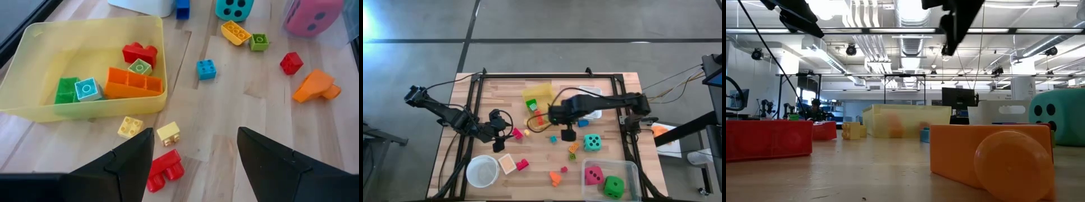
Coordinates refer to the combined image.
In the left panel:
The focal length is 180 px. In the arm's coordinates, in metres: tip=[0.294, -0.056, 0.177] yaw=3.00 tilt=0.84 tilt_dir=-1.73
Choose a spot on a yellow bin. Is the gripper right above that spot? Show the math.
Yellow bin: at (33, 50)
Going straight down, the gripper lands at: (185, 174)
Gap right in the image ≈ -0.301 m
Gap up in the image ≈ 0.228 m
Image right, in the arm's axes = (cos(yaw), sin(yaw)) = (cos(3.00), sin(3.00)) = (-0.990, 0.141)
Image up, in the arm's axes = (-sin(yaw), cos(yaw)) = (-0.141, -0.990)
Move = gap right · image right + gap up · image up = -0.301 · (-0.990, 0.141) + 0.228 · (-0.141, -0.990) = (0.266, -0.268) m
Target = tip + move = (0.294, -0.056) + (0.266, -0.268) = (0.560, -0.324) m
Length of the move = √(0.266² + (-0.268)²) = 0.378 m
Lined up (within 0.02 m)? 0.378 ≥ 0.02, so no
